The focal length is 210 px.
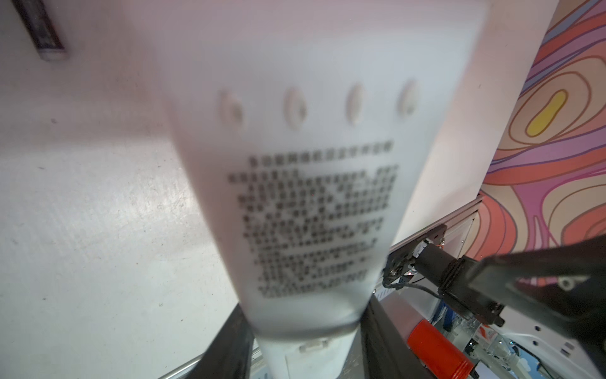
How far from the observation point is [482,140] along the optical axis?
0.432 meters

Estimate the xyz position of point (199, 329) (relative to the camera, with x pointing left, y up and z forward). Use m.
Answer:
(0.106, -0.133, 0.211)

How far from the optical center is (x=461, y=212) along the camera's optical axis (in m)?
0.530

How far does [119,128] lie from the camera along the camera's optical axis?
12.4 cm

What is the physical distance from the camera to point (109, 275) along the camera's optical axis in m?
0.148

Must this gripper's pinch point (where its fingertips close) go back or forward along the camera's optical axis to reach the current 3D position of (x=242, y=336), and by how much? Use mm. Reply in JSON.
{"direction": "back", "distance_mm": 20}

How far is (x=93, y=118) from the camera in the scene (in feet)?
0.381

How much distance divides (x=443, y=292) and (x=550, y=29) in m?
0.551

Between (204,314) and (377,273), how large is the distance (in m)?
0.208

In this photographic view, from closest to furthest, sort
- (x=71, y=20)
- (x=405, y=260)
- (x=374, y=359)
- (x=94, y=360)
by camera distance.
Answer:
(x=374, y=359) → (x=71, y=20) → (x=94, y=360) → (x=405, y=260)

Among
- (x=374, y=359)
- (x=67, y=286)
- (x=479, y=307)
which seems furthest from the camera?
(x=479, y=307)

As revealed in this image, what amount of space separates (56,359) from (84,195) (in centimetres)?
11.8

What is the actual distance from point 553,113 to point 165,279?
741mm

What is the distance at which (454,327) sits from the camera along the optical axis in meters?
0.822

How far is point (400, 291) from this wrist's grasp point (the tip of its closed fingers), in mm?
494

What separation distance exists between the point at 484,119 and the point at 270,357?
0.504 m

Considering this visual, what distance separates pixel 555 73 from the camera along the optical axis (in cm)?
44.3

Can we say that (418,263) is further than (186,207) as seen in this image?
Yes

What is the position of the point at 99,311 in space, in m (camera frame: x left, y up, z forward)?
(0.148, -0.084, 0.153)

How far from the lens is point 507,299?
0.095 metres

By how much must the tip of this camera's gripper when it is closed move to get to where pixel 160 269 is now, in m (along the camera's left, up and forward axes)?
(0.113, -0.010, 0.073)

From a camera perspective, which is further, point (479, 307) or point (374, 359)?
point (479, 307)

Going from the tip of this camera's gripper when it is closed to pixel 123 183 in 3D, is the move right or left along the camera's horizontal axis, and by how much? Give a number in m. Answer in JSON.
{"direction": "left", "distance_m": 0.114}

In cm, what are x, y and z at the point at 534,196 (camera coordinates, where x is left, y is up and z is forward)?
(-54.7, -2.2, 50.6)

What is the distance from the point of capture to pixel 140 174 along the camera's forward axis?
137 millimetres

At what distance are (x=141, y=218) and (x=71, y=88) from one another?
0.077 m

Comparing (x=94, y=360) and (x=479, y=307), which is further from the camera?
(x=479, y=307)
